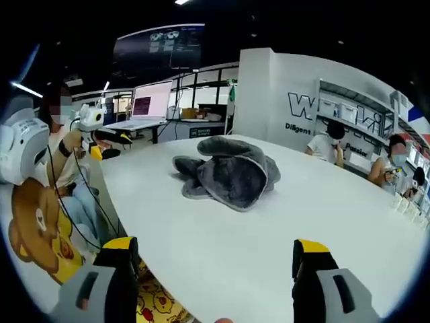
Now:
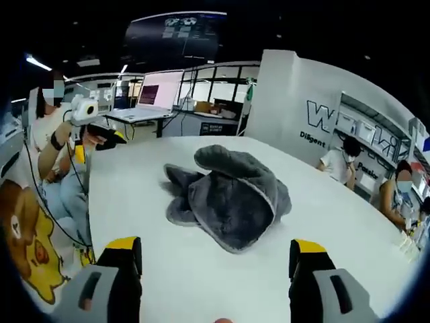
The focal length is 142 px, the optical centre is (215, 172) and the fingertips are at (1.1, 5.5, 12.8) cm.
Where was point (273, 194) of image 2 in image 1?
[263, 162]
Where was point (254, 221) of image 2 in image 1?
[252, 186]
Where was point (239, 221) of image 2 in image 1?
[241, 188]
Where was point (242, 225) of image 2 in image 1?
[245, 191]
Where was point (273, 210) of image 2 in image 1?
[265, 173]
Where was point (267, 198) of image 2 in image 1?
[259, 164]
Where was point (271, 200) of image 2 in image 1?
[262, 166]
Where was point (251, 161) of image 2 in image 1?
[243, 143]
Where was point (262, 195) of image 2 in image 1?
[254, 162]
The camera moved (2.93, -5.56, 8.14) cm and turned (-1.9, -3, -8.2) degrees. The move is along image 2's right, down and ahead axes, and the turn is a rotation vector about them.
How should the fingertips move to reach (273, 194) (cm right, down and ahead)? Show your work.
Match in image 1: (263, 162)
Lens distortion: too large to triangulate
Estimated depth ≈ 22.9 cm
Right of the camera ≈ 10.1 cm
Down from the camera ≈ 3.9 cm
From the fingertips = (right, down, depth) - fingertips = (10.1, 3.9, 22.9) - (1.1, 5.5, 12.8) = (9.0, -1.6, 10.1) cm
Would closing now pinch that exact spot? no
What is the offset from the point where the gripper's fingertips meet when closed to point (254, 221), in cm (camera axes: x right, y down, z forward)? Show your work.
Match in image 1: (252, 186)
Lens distortion: too large to triangulate
Estimated depth ≈ 23.7 cm
Right of the camera ≈ 6.9 cm
Down from the camera ≈ 8.9 cm
From the fingertips = (right, down, depth) - fingertips = (6.9, 8.9, 23.7) - (1.1, 5.5, 12.8) = (5.8, 3.4, 10.9) cm
Would closing now pinch that exact spot? no
